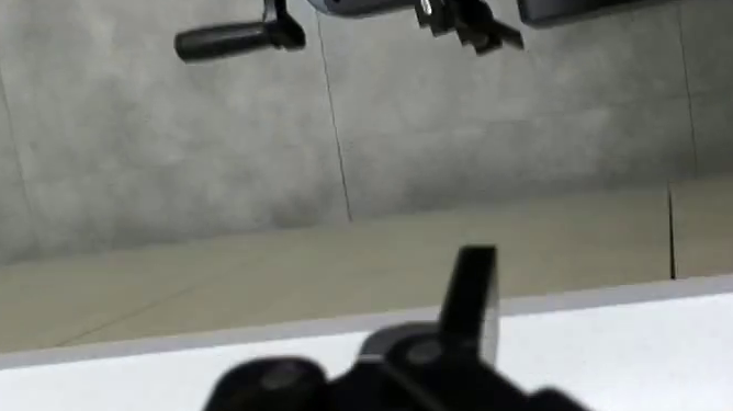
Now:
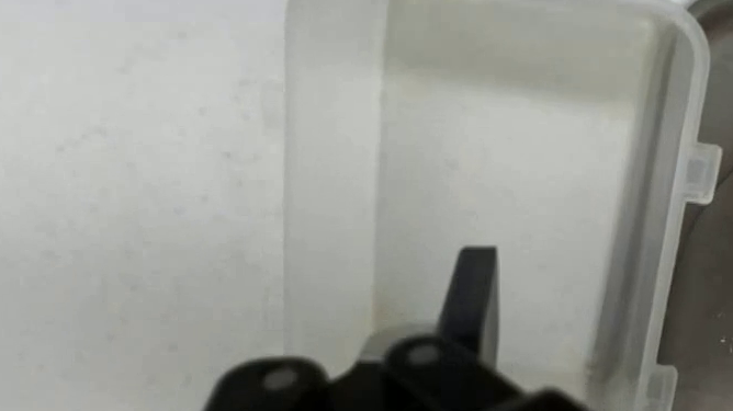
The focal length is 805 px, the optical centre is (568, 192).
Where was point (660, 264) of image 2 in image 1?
out of view
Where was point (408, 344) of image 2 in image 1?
on the gripper
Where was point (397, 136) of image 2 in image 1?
out of view
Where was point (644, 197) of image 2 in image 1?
out of view
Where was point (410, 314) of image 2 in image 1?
out of view
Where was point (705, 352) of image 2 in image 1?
out of view
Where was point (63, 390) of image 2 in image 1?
out of view
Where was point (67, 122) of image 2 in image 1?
out of view
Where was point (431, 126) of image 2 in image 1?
out of view
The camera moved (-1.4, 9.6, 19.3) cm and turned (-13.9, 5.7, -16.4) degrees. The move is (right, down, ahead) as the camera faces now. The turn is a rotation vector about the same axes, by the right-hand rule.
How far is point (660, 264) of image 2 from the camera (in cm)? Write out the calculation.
In image 1: out of view, so can't triangulate
Estimated depth ≈ 25.7 cm
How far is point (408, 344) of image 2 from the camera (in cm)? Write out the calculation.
In image 1: it moves with the camera, so can't triangulate
Estimated depth ≈ 11.6 cm
